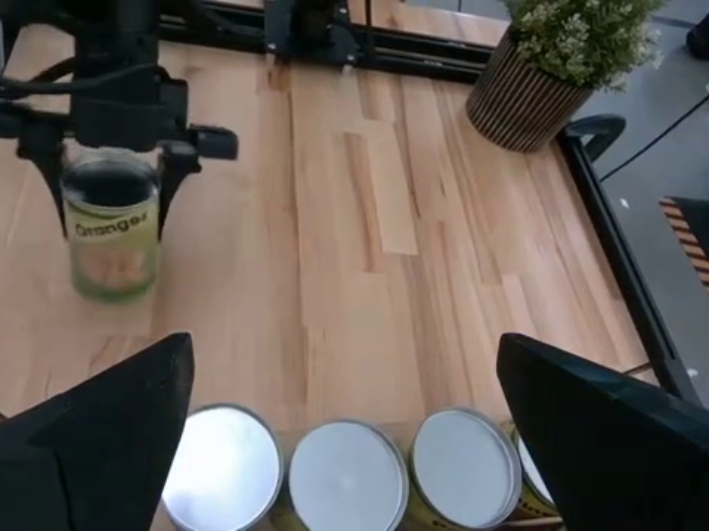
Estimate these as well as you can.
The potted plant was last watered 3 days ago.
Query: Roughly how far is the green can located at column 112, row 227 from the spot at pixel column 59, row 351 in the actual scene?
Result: Approx. 13.0cm
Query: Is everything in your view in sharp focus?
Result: No, the image is rather soft, and the dark fingers near the bottom corners look blurry.
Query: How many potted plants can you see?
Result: Just one.
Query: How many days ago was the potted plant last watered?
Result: 3 days ago.
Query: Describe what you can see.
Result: A wooden table with a row of cans along the near edge, another robot gripper around a can labelled 'Oranges' on the left, a potted plant at the far right, and dark gripper fingers in the lower corners.
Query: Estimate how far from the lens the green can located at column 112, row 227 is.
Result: Approx. 33.3cm
